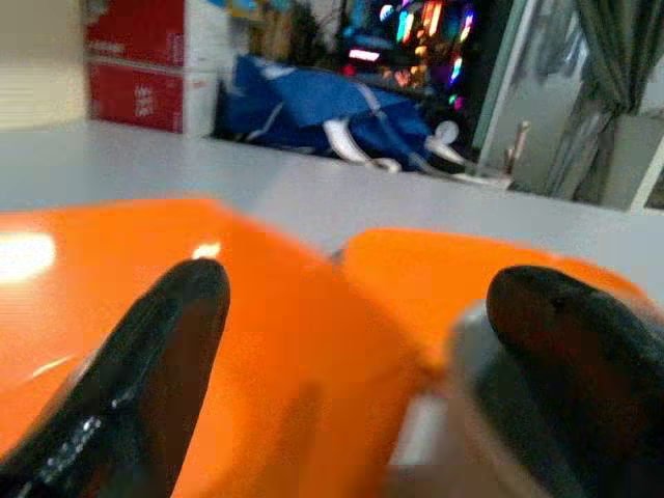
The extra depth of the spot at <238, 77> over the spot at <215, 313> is 64.9 cm.
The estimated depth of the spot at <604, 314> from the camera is 7.0 cm.
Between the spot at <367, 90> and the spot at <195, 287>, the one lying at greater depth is the spot at <367, 90>.
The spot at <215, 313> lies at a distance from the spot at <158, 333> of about 2.3 cm.
